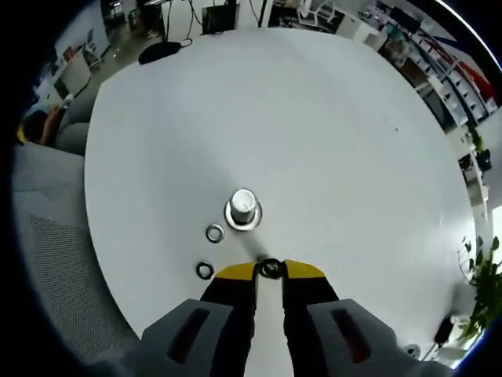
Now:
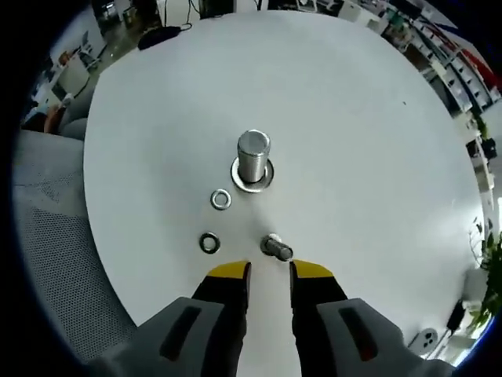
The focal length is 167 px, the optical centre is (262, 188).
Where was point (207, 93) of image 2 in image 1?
[204, 124]
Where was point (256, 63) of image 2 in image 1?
[253, 91]
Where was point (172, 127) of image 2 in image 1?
[170, 159]
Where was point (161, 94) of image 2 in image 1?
[159, 120]
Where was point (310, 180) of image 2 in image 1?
[296, 217]
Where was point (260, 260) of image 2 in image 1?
hidden
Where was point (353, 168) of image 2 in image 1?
[339, 204]
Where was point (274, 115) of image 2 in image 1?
[266, 151]
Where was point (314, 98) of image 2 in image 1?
[308, 132]
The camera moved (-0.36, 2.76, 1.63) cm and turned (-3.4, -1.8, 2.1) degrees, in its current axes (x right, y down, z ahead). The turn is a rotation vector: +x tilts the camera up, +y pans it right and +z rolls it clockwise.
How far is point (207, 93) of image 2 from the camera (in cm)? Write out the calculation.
Match in image 1: (204, 124)
Lens distortion: too large to triangulate
Depth ≈ 17.7 cm
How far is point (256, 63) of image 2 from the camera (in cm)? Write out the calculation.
Match in image 1: (253, 91)
Lens distortion: too large to triangulate
Depth ≈ 20.0 cm
